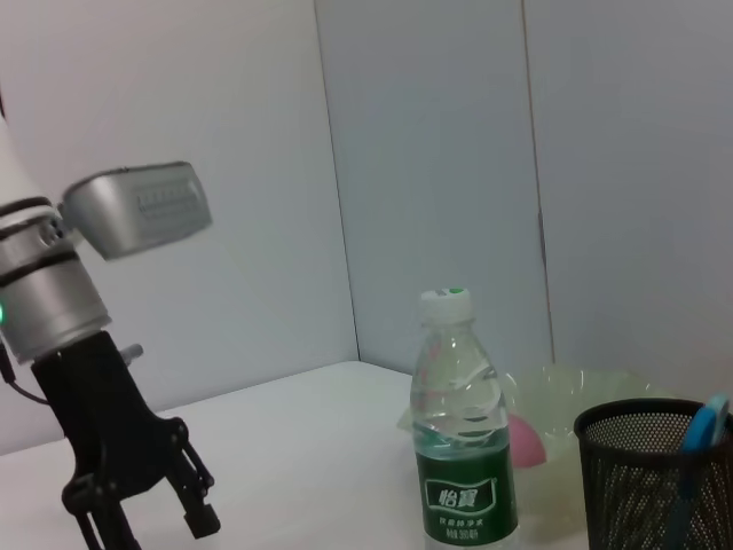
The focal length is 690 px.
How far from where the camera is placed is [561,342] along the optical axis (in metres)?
0.675

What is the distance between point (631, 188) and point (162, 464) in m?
0.415

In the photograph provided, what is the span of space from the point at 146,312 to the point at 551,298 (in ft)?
1.635

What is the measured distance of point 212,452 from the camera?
28.26 inches

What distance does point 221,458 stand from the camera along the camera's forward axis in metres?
0.696

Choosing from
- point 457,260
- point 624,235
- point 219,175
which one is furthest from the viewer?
point 219,175

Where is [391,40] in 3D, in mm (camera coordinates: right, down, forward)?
(20, -277, 818)

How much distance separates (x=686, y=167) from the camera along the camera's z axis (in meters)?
0.527

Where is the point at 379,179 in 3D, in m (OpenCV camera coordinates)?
(0.007, -0.126, 0.894)

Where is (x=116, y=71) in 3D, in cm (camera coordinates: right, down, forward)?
(-30.4, -24.2, 82.4)

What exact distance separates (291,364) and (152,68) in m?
0.429

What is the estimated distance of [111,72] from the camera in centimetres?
82.2

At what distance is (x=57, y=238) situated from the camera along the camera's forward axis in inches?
15.60

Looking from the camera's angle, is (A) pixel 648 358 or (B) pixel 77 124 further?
(B) pixel 77 124

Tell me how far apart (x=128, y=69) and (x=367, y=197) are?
330mm

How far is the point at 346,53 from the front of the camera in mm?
905

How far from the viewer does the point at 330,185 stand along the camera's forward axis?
98.6 centimetres

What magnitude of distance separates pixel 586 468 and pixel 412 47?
55.2 centimetres

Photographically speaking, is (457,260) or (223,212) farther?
(223,212)

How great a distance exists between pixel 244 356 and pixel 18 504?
13.94 inches

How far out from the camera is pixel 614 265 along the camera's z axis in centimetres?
60.2

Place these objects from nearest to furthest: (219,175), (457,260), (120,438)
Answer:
(120,438) < (457,260) < (219,175)

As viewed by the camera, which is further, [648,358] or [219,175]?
[219,175]
